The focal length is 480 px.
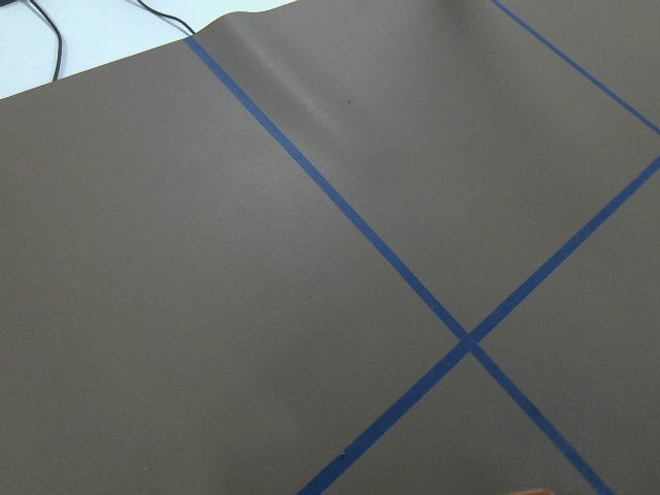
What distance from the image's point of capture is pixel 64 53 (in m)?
0.584

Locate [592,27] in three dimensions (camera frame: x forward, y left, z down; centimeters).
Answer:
(65.7, -36.2, -30.6)

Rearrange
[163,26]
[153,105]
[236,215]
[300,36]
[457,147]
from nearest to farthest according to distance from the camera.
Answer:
[236,215], [153,105], [457,147], [300,36], [163,26]

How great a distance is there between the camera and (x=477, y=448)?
13.37 inches

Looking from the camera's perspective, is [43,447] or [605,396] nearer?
[43,447]

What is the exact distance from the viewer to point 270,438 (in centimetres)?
31.5

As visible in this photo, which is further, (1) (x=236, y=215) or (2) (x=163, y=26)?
(2) (x=163, y=26)

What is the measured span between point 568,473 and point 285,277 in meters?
0.252

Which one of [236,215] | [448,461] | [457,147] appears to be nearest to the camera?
[448,461]

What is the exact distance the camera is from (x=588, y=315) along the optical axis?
41.6 centimetres

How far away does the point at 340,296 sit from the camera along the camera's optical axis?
0.377 m

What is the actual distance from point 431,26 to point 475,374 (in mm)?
423

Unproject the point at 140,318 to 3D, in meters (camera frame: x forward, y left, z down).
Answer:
(0.336, 0.133, 0.048)

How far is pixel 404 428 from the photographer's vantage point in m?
0.336

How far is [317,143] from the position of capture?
44.9 cm

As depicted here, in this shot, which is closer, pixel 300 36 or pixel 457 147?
pixel 457 147

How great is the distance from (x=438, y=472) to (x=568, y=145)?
379 mm

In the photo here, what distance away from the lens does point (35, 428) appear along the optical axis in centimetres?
29.0

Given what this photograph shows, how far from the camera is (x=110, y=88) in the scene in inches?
17.01

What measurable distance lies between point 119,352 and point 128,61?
28.4 cm

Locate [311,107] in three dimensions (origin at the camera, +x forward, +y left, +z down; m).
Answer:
(0.470, 0.018, -0.139)

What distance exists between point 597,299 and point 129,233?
0.401m

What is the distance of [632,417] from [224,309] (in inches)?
12.98
